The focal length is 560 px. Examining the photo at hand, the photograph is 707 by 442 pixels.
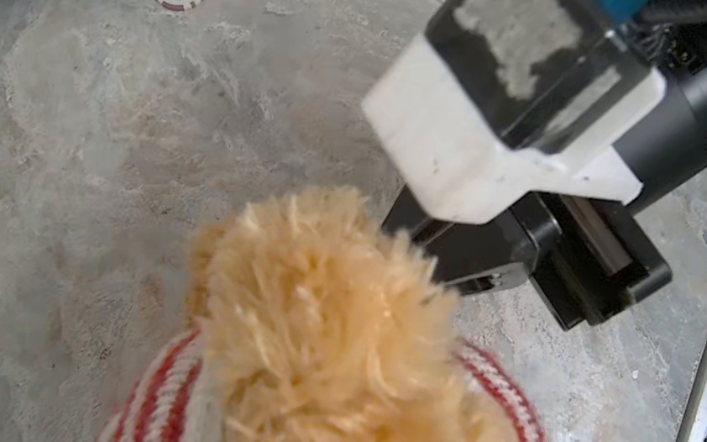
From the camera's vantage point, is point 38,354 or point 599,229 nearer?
point 599,229

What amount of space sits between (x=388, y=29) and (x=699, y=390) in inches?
12.31

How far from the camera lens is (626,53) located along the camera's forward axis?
3.73 inches

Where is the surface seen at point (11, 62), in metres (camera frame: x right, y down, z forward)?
(-0.239, -0.103, 0.396)

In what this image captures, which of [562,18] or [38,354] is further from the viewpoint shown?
[38,354]

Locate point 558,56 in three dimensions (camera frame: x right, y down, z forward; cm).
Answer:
(3.5, -2.6, 9.6)

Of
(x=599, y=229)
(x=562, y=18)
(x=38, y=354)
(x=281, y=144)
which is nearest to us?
(x=562, y=18)

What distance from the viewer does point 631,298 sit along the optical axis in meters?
0.163

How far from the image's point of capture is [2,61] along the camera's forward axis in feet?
1.300

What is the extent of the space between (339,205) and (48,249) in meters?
0.322

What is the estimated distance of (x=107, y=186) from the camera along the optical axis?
0.368 m

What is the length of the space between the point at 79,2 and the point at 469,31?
1.313ft

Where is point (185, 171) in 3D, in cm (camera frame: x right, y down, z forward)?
(-11.3, -3.0, 37.7)

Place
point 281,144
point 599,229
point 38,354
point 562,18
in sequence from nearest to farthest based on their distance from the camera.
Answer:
1. point 562,18
2. point 599,229
3. point 38,354
4. point 281,144

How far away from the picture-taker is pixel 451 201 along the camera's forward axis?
0.363 ft

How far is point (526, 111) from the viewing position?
0.100 meters

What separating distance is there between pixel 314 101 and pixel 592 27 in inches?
12.63

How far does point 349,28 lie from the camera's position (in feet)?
1.401

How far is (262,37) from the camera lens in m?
0.419

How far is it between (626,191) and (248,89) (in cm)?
29.7

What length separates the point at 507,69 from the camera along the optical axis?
0.101m
